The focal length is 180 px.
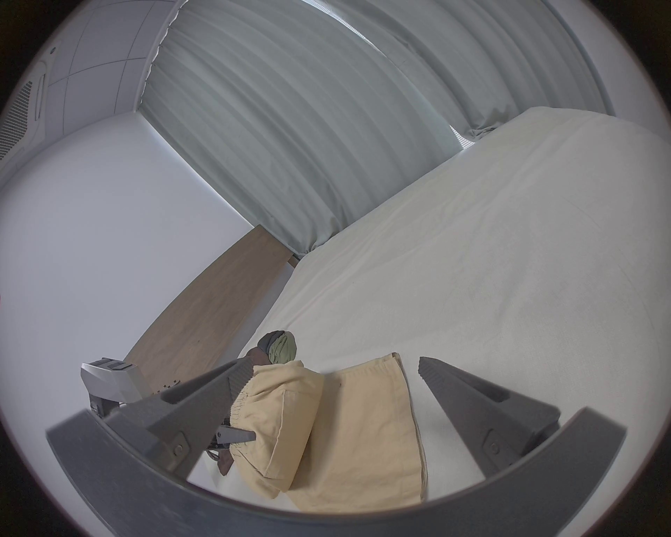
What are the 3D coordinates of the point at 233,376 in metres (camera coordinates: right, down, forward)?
(-0.048, 0.051, 0.071)

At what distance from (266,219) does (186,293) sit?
0.83 metres

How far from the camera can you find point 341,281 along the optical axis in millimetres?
666

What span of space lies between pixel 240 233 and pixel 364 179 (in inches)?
41.29

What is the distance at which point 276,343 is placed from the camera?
1.924 ft

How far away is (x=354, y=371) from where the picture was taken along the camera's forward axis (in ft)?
1.05

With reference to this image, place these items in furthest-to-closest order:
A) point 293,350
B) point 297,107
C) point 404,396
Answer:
point 297,107
point 293,350
point 404,396

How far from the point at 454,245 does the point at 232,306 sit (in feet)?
3.77

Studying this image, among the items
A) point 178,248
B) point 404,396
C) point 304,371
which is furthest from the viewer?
point 178,248

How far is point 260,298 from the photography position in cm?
116.7

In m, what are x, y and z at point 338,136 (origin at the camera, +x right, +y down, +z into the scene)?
(0.022, -0.773, 0.910)

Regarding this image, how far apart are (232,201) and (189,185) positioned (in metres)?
0.41

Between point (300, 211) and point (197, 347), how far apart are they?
1.10 metres

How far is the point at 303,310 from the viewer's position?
71.6 cm

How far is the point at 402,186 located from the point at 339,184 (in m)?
0.40

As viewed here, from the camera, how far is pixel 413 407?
202 mm

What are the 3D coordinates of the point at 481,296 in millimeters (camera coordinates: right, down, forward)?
(233, 44, 238)

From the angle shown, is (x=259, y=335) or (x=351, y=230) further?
(x=351, y=230)

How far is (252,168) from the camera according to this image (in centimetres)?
115.7

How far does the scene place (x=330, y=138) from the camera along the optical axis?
934mm

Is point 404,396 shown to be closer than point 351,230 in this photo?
Yes

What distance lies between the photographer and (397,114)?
2.487 feet

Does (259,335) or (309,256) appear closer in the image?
(259,335)
